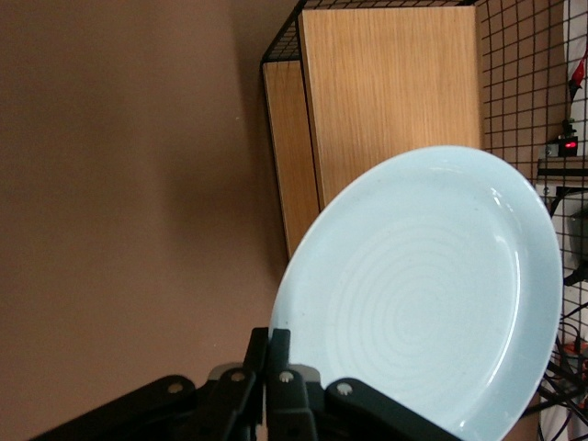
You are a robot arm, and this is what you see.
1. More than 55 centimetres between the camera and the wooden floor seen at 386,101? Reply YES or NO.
NO
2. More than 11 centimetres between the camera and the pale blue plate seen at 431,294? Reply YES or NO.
YES
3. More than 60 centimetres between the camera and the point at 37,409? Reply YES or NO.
NO
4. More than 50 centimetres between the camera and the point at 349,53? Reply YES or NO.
NO
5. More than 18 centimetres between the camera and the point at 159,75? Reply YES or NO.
YES
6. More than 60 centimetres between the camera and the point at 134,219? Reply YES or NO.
NO
